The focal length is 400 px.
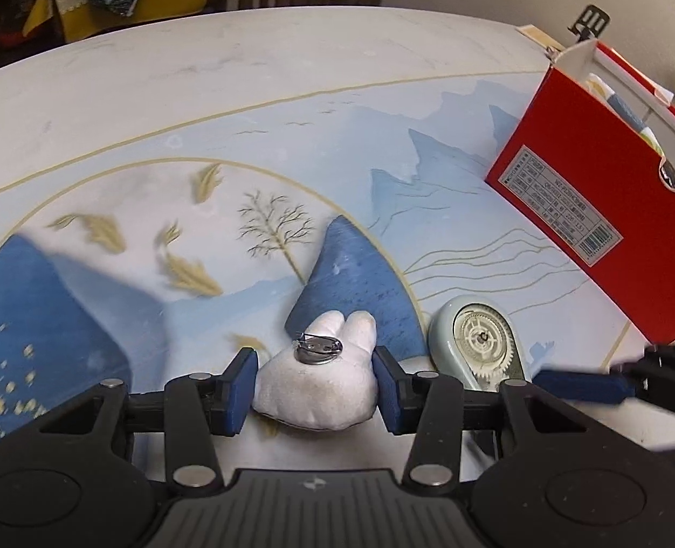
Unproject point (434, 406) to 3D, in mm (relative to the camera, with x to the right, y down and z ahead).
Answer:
(22, 30, 87)

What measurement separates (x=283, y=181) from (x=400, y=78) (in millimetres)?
193

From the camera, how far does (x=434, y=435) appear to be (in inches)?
2.93

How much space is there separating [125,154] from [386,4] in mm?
1081

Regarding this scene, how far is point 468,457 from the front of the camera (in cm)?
15.5

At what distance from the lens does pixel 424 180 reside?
27.0 cm

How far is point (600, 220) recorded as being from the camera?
0.776 ft

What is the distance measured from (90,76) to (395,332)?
0.30 meters

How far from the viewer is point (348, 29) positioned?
0.39 metres

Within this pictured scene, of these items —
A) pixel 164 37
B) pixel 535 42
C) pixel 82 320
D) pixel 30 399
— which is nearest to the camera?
pixel 30 399

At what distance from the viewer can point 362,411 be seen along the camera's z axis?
0.432 ft

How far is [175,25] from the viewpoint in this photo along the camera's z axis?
0.32m

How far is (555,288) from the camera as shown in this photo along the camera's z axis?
24.7 centimetres

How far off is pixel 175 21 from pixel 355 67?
7.62 inches

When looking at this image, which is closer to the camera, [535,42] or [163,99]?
[163,99]

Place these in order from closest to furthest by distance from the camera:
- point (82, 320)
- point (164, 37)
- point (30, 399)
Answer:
point (30, 399) < point (82, 320) < point (164, 37)

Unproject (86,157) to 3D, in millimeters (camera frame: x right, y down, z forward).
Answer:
(-158, -73, 212)

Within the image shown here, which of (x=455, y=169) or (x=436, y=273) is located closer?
(x=436, y=273)

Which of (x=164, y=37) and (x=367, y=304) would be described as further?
(x=164, y=37)

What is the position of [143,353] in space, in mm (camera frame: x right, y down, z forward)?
(-85, 36, 163)

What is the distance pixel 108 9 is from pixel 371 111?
4.838 ft

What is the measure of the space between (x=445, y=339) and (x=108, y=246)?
0.580 ft

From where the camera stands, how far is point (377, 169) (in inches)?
10.40
